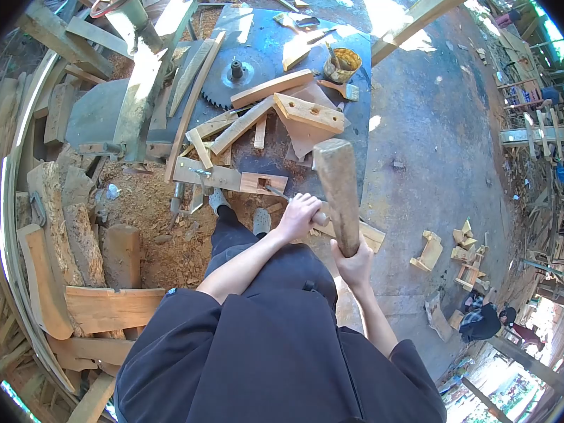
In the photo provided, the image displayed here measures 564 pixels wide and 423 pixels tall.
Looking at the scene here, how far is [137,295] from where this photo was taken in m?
1.204

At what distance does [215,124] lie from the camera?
2.215 feet

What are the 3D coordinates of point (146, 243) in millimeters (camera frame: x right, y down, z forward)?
(-986, 221, 1348)

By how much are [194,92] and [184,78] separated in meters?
0.094

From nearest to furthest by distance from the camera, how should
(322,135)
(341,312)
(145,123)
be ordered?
(145,123) < (322,135) < (341,312)

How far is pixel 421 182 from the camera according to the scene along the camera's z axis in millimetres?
1575

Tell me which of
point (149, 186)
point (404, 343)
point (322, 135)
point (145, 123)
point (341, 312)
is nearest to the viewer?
point (404, 343)

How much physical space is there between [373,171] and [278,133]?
105.7 centimetres

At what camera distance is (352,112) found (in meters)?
0.736

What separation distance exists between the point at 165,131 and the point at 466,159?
8.245ft

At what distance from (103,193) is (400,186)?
237.5 cm

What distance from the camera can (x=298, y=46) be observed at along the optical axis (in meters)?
0.674

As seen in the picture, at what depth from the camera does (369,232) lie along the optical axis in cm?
151.8

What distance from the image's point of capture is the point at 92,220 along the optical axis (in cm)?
122.3

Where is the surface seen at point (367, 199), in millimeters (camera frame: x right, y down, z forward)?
(630, -89, 1519)

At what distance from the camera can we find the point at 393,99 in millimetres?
1463

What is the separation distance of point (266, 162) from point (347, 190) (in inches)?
16.93

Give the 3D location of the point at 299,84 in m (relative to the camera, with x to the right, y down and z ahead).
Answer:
(0.060, -0.443, 0.657)

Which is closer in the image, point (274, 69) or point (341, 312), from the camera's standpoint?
point (274, 69)

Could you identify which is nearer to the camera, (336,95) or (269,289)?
(269,289)

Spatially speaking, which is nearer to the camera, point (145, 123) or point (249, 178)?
point (145, 123)

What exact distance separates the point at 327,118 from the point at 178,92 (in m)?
0.551

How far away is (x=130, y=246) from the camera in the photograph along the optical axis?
1234mm
